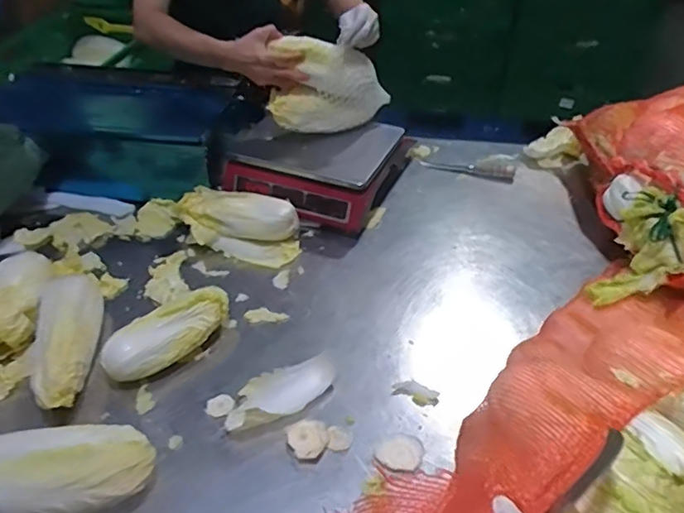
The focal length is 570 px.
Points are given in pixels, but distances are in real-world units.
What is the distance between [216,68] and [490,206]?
24.38 inches

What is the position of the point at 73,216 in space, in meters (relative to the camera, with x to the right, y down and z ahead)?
(-0.533, -0.080, 1.136)

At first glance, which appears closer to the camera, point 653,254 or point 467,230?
point 653,254

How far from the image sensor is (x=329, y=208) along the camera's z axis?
3.537ft

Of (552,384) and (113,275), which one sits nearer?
(552,384)

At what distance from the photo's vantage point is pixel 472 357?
33.88 inches

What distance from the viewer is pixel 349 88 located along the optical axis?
1.09 meters

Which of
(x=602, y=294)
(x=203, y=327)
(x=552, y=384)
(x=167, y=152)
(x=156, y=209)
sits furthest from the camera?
(x=167, y=152)

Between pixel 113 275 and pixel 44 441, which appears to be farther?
pixel 113 275

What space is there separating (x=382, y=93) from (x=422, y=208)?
0.24 metres

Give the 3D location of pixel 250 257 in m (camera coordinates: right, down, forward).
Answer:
(-0.165, 0.002, 1.033)

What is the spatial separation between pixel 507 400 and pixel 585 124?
75.1 centimetres

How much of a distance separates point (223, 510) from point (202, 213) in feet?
1.79

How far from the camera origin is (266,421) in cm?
75.1

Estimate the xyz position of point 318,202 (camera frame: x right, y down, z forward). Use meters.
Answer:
(-0.045, -0.102, 1.083)

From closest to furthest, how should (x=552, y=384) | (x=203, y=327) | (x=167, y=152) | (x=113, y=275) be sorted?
(x=552, y=384) → (x=203, y=327) → (x=113, y=275) → (x=167, y=152)

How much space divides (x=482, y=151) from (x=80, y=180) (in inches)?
35.68

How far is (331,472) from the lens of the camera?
718 millimetres

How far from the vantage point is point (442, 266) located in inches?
39.83

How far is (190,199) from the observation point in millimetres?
1062

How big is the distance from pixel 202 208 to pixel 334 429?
50.3cm

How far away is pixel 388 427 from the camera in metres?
0.77

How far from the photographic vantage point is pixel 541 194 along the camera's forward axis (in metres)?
1.19
